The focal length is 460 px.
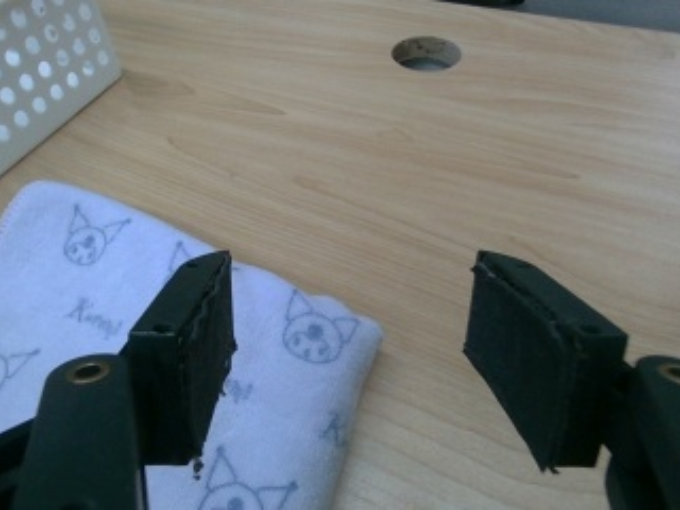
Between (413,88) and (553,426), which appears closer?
(553,426)

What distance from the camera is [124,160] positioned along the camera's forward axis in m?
0.270

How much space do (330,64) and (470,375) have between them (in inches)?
9.51

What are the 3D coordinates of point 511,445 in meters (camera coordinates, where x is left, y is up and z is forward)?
(-0.060, -0.068, 0.167)

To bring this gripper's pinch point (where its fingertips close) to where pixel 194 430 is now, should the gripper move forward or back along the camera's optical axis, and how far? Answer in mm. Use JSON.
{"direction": "back", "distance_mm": 40}

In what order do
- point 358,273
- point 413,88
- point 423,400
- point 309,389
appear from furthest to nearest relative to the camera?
point 413,88
point 358,273
point 423,400
point 309,389

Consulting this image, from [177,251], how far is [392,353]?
9.5 cm

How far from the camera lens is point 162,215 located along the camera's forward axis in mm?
240

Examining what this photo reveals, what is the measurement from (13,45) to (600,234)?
1.059ft

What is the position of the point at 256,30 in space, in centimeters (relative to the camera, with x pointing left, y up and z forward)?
(6.8, 18.0, 36.6)

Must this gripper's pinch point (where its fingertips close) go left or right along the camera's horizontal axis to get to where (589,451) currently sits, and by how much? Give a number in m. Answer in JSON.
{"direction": "right", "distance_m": 0.037}

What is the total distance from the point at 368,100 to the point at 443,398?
19.9cm

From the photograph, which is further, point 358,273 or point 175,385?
point 358,273

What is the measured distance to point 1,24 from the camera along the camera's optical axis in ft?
0.763

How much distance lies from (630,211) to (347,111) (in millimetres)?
166

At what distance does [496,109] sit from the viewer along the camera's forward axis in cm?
29.2

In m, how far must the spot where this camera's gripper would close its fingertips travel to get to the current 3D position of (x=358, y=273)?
0.103

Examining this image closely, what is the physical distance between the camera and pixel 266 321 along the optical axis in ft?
0.538

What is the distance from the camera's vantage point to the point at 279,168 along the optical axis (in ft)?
0.858

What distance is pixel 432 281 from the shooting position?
0.212 meters

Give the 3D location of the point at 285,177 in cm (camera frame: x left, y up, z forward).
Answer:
(3.1, 4.3, 25.7)

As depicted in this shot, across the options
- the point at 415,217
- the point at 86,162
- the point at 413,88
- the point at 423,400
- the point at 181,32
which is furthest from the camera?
the point at 181,32

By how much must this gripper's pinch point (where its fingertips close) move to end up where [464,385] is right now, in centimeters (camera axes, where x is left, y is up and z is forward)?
(-4.6, -4.4, 6.8)

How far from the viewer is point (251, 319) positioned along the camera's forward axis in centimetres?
16.4

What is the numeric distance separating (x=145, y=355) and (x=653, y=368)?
0.074 metres

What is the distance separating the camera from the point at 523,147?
0.269 meters

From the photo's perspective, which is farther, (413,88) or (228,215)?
(413,88)
